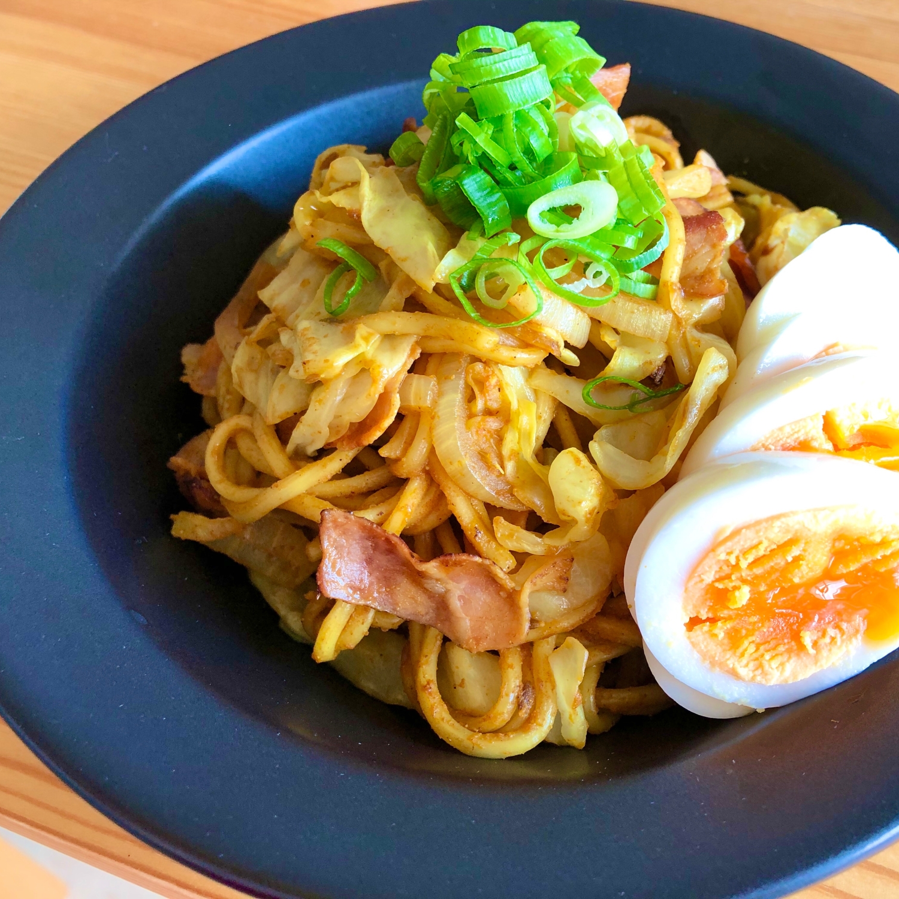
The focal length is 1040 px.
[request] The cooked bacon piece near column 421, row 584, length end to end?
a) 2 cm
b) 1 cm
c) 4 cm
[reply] c
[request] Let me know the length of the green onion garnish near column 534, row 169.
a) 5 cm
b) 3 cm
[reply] a
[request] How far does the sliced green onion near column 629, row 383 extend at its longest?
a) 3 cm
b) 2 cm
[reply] b
